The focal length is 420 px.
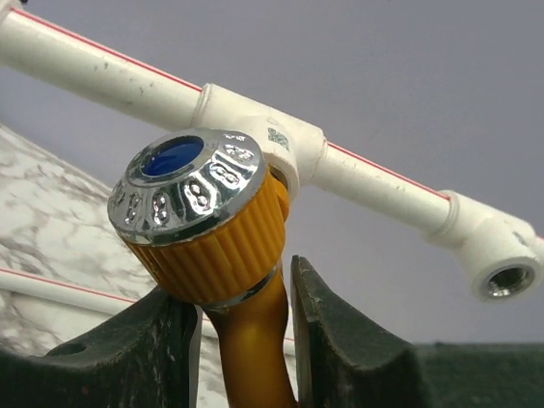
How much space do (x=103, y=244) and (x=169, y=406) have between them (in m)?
0.587

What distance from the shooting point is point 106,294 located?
1.784ft

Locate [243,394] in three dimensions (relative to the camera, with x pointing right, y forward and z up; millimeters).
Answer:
(-8, 111, -51)

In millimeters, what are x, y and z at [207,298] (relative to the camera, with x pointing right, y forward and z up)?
(-16, 102, -23)

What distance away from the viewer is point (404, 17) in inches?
20.06

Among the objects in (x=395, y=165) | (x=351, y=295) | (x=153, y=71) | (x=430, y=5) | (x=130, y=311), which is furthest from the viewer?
(x=351, y=295)

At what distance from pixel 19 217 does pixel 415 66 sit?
58.1cm

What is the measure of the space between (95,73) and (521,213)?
577mm

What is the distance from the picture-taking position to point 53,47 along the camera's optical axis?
0.551 feet

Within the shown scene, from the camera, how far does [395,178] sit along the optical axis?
0.229 m

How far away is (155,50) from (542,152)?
21.58 inches

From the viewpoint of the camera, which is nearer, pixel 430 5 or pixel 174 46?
pixel 430 5

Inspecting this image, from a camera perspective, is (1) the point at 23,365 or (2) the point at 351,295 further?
(2) the point at 351,295

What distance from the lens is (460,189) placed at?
1.905ft

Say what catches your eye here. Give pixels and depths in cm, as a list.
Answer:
- orange-yellow faucet [213,240]: 9.0 cm
- white tee [276,144]: 17.8 cm

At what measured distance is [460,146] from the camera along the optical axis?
0.557 m

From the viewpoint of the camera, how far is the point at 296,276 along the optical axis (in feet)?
0.412

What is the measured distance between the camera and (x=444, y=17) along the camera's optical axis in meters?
0.498
